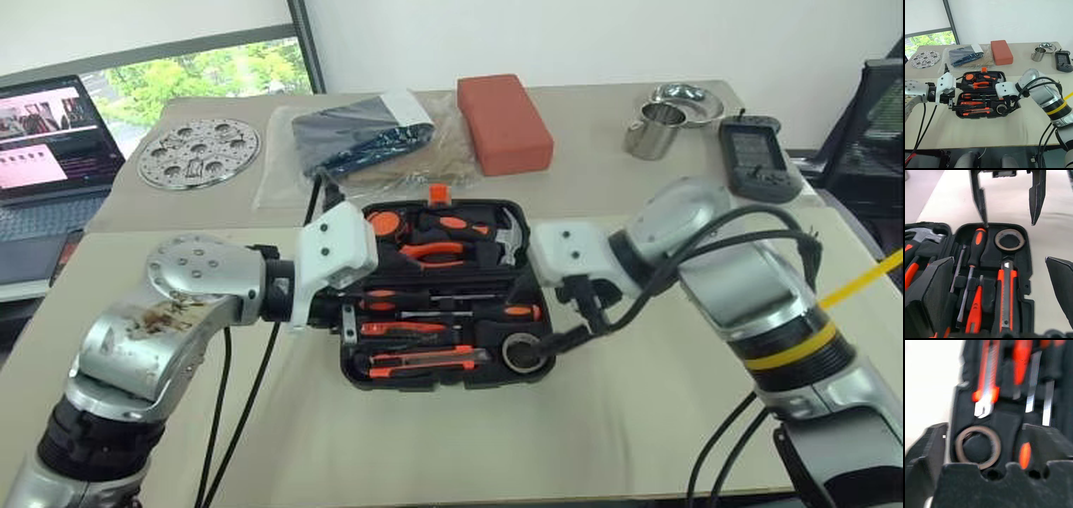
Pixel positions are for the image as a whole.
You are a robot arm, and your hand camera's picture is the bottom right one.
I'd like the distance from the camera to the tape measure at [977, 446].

Depth: 13.0 cm.

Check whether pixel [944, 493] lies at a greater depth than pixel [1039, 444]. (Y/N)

N.

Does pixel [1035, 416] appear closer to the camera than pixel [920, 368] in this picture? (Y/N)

Y.

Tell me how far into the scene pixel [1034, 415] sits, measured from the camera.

14.2 cm from the camera.

